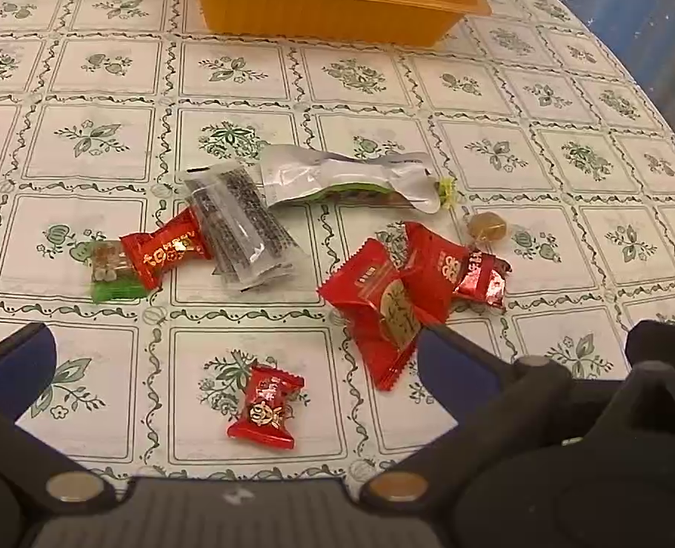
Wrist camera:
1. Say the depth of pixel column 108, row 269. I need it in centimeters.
Estimated at 27.4 centimeters.
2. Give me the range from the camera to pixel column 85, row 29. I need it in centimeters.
I'd say 40.3 centimeters.
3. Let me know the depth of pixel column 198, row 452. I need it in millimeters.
250 millimeters from the camera.
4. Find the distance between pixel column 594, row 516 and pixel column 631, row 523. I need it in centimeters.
I'd say 0.5 centimeters.
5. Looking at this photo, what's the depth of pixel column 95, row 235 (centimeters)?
About 30.0 centimeters.
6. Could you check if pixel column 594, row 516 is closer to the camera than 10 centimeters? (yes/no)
yes
